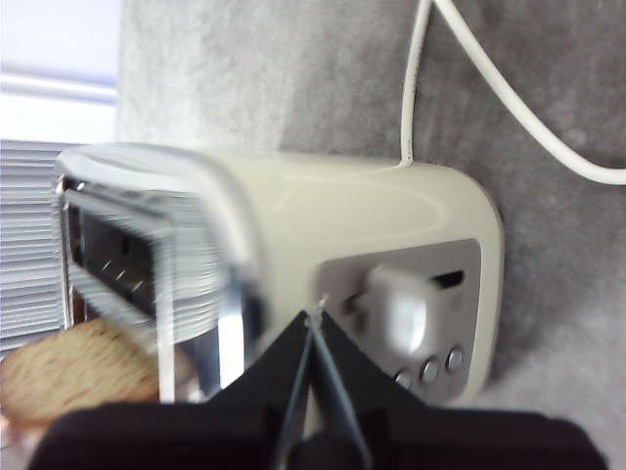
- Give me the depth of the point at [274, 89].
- 45.9cm.
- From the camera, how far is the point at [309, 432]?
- 16.7cm.
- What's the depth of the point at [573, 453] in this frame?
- 5.4cm.
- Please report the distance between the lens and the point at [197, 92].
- 60.1cm.
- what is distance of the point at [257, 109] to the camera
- 48.7cm.
